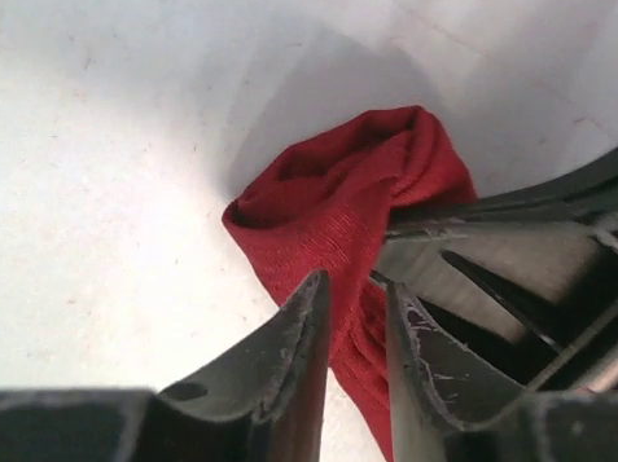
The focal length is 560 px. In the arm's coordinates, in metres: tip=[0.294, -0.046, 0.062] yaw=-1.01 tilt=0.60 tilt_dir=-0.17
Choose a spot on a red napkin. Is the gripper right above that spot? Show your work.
Red napkin: at (307, 218)
Going straight down, the gripper lands at: (288, 212)
Offset right in the image ~ 0.000 m
Offset up in the image ~ 0.007 m
Image right, in the arm's axes = (cos(yaw), sin(yaw)) = (cos(-1.01), sin(-1.01)) = (0.532, -0.847)
Image up, in the arm's axes = (-sin(yaw), cos(yaw)) = (0.847, 0.532)
Move = offset right * image right + offset up * image up = 0.000 * (0.532, -0.847) + 0.007 * (0.847, 0.532) = (0.006, 0.004) m
New position = tip + move = (0.294, -0.046) + (0.006, 0.004) = (0.300, -0.042) m
Length of the move = sqrt(0.006**2 + 0.004**2) = 0.007 m
Lined up (within 0.02 m)? 0.007 < 0.02, so yes
